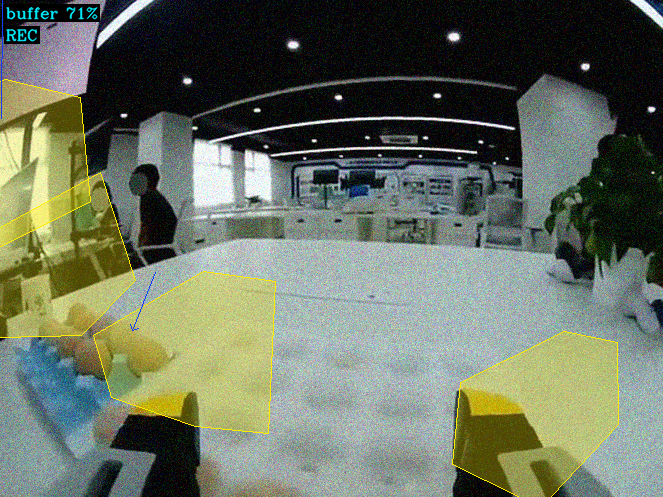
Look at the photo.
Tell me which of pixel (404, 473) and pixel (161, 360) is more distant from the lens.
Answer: Pixel (161, 360)
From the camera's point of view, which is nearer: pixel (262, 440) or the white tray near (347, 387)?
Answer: Pixel (262, 440)
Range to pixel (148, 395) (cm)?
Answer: 14.9 cm
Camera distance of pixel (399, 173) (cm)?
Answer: 553.9 cm
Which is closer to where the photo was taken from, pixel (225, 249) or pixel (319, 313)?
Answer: Pixel (319, 313)
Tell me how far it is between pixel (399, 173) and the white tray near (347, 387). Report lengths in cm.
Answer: 579.8 cm
